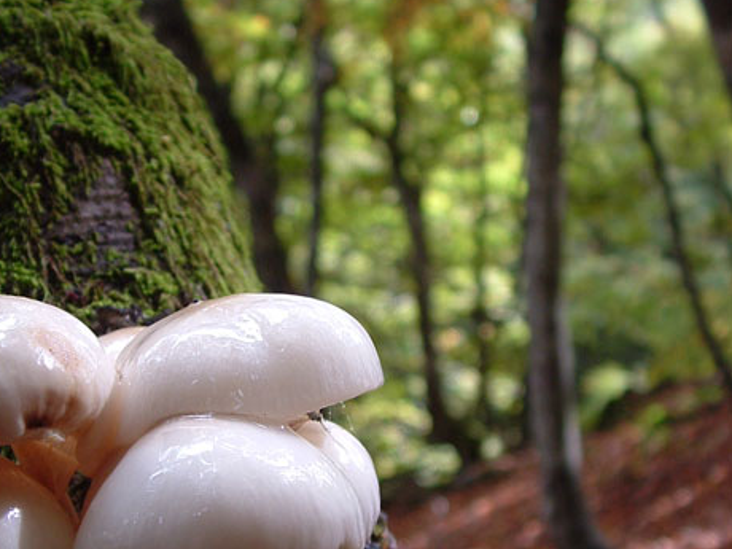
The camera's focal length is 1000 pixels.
the glossy mushroom cap near 212,514 → point 104,436 length ... 3.5 cm
range to the mushroom cluster ... 22.3 cm
the glossy mushroom cap near 212,514 depth ... 20.5 cm
point 86,384 camera depth ... 21.4 cm
depth at point 113,206 ... 26.7 cm
point 104,436 distance to camera ... 22.4 cm
point 250,538 camera range ... 20.5 cm
